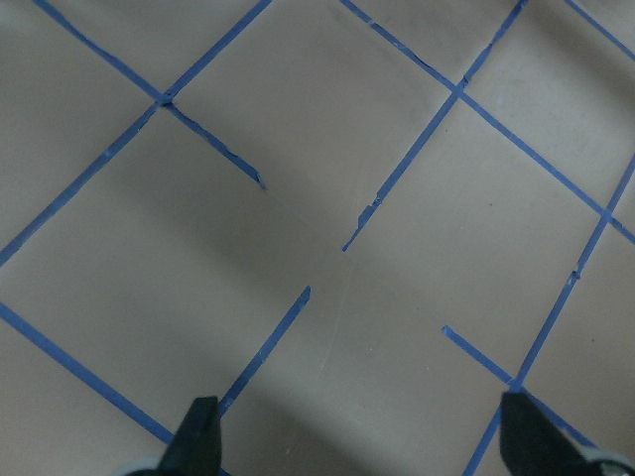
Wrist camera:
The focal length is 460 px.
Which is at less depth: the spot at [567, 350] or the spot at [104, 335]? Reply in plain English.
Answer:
Going with the spot at [104, 335].
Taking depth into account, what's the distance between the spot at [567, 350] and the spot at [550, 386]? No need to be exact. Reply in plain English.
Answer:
It's about 5 cm.
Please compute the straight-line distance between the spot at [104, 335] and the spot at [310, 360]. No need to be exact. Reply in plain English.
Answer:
Around 19 cm.
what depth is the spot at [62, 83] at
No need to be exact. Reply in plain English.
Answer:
I'd estimate 45 cm.
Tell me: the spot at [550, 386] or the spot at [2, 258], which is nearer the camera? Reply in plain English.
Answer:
the spot at [2, 258]
